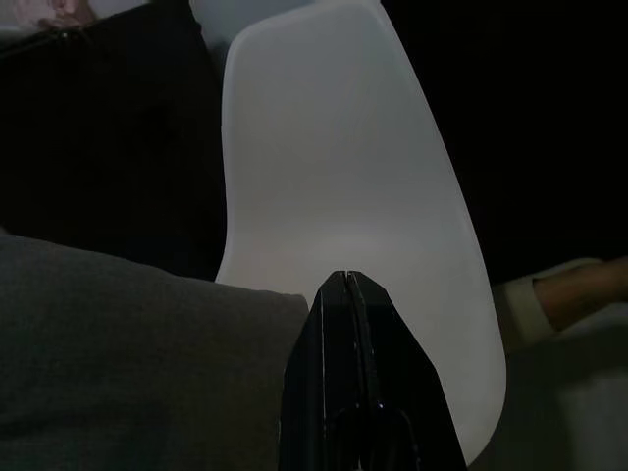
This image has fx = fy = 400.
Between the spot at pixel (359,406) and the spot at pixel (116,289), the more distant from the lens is the spot at pixel (116,289).
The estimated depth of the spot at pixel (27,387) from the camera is 20.8 cm.
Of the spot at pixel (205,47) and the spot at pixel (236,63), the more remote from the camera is the spot at pixel (205,47).
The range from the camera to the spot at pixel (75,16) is 87.1 cm.
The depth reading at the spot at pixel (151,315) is 27.8 cm.
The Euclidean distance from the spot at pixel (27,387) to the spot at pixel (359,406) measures 21.9 cm.
